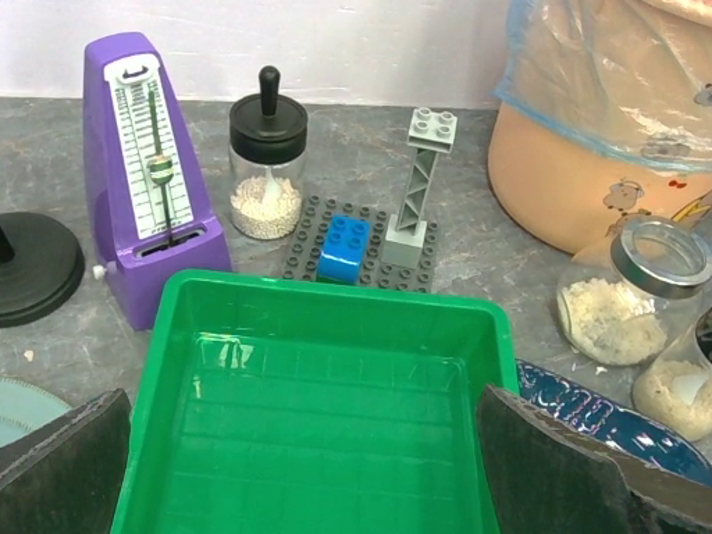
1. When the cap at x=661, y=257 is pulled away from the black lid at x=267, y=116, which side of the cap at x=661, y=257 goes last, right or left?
left
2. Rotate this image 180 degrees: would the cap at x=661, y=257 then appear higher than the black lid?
yes
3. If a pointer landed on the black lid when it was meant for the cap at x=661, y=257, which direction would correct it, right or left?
right
